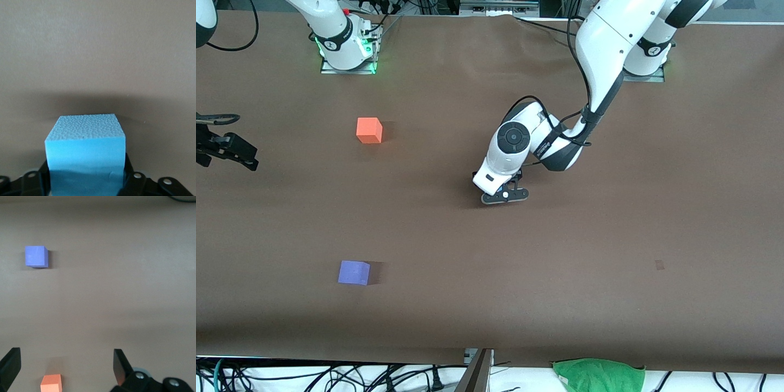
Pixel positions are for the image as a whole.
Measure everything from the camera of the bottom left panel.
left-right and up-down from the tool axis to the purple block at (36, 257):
Left by 11.8 cm; up by 13.7 cm.
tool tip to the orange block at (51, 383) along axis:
33.0 cm.
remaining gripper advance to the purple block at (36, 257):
34.0 cm.
